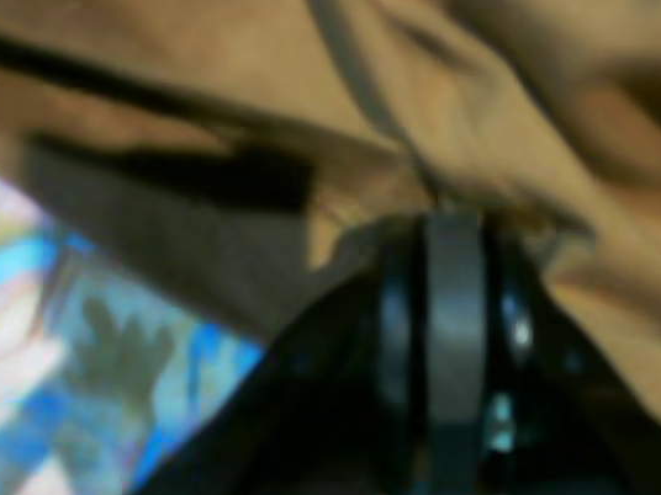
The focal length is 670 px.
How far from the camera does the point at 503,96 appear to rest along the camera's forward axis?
4.41 inches

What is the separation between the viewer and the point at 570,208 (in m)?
0.11

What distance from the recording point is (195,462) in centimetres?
7.2

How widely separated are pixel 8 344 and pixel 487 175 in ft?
0.26

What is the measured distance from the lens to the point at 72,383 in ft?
0.37

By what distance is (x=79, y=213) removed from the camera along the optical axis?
0.11m

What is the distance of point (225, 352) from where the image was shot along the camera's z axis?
11.0 cm

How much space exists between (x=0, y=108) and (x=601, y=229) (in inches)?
3.73

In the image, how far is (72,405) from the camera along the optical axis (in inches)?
4.42

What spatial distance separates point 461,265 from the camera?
0.316 ft

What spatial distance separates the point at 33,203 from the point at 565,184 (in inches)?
3.27

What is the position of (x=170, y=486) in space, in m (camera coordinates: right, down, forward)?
(-0.016, 0.024, 0.069)

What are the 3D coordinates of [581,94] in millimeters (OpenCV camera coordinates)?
(44, -27, 114)

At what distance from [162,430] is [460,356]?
0.05 m

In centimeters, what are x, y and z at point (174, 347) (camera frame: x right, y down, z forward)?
(-2.4, 1.6, 11.2)

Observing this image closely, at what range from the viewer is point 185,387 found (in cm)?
11.3

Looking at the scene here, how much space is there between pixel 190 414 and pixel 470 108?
0.07m
